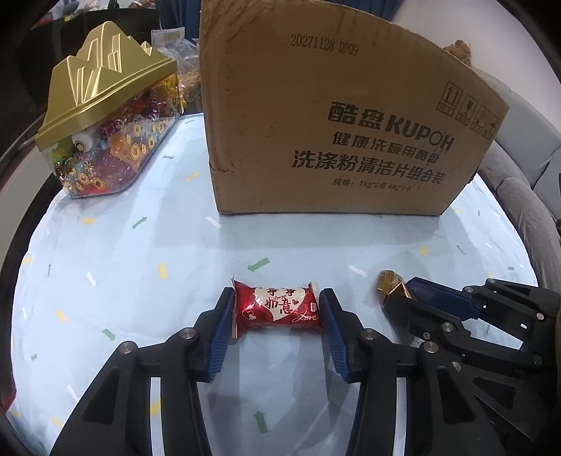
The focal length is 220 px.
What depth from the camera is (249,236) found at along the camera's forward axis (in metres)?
0.16

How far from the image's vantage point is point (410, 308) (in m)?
0.11

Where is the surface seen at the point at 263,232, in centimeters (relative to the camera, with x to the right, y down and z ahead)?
(-1.1, -0.5, 16.1)

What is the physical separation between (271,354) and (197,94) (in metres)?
0.49

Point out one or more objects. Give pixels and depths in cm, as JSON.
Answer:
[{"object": "red candy", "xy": [277, 308], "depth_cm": 10.8}, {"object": "pale tablecloth", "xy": [140, 280], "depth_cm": 12.8}]

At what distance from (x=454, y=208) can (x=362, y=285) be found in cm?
19.4

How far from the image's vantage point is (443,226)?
0.18 metres

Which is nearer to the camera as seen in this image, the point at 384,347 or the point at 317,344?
the point at 384,347

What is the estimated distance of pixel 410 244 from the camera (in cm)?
16.6

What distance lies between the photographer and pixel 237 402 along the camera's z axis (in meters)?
0.09

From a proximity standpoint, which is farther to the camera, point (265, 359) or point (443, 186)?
point (443, 186)

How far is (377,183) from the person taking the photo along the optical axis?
14.7cm

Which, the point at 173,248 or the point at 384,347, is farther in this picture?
the point at 173,248

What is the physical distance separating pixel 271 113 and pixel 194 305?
121 mm

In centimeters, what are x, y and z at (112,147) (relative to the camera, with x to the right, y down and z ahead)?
(-15.9, -8.7, 14.7)

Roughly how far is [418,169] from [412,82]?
73 mm

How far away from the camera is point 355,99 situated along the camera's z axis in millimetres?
93

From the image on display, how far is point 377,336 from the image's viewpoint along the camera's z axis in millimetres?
74
